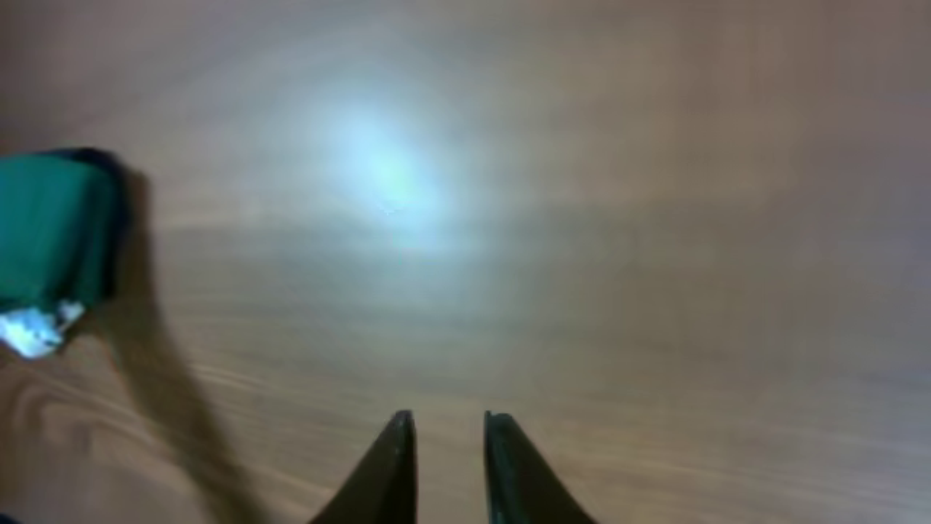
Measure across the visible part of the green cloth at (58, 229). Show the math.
True size ~ 13.8 cm
Endpoints: (58, 157), (58, 300)
Size in the image = 300 - 157 = 143 px
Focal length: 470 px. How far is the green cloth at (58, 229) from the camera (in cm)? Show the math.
Depth = focal length * true size / size in the image = 470 * 13.8 / 143 = 45.4 cm
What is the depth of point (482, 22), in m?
0.304
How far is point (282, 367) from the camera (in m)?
0.401
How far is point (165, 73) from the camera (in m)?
0.462
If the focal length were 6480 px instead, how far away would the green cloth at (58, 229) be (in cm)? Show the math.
Depth = focal length * true size / size in the image = 6480 * 13.8 / 143 = 625.3 cm
